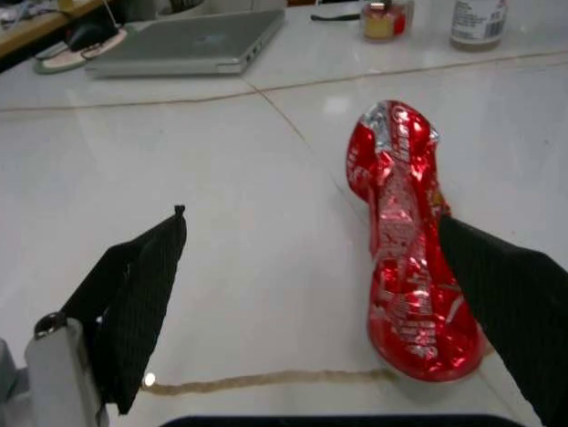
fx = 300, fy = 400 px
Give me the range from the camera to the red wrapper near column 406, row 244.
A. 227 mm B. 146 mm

B. 146 mm

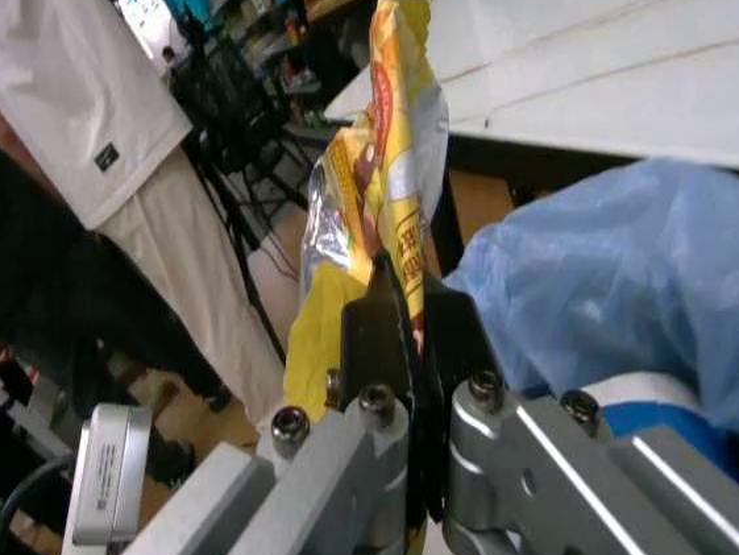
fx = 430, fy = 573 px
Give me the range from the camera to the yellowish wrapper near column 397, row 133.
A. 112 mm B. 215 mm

A. 112 mm

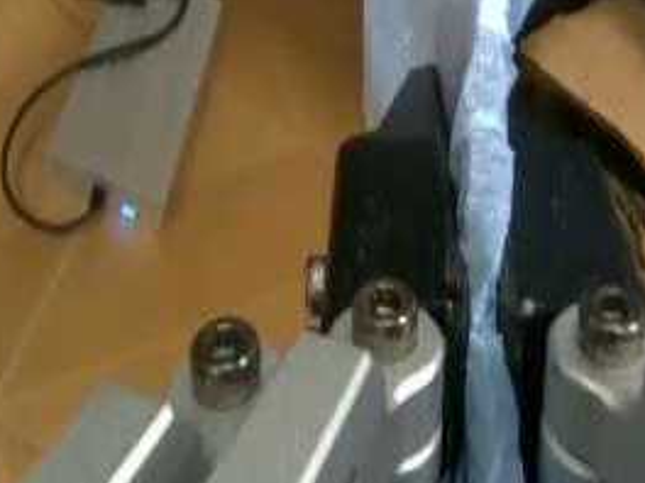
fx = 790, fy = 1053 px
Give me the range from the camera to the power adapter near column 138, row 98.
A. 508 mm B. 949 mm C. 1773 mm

B. 949 mm

